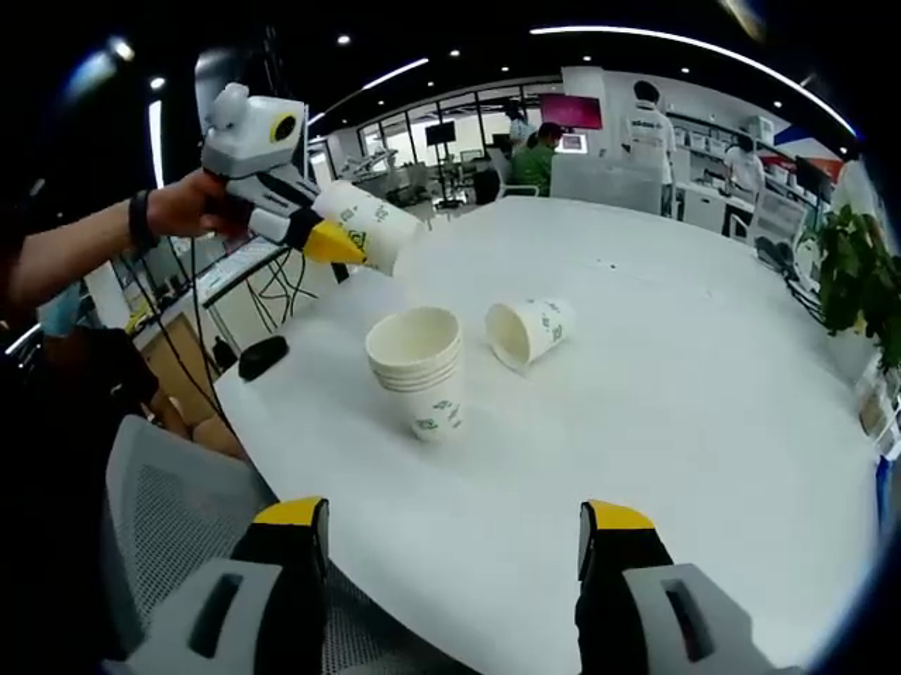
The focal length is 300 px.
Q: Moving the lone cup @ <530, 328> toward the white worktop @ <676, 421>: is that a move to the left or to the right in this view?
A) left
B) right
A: B) right
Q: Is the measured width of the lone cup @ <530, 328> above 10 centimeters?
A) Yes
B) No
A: B) No
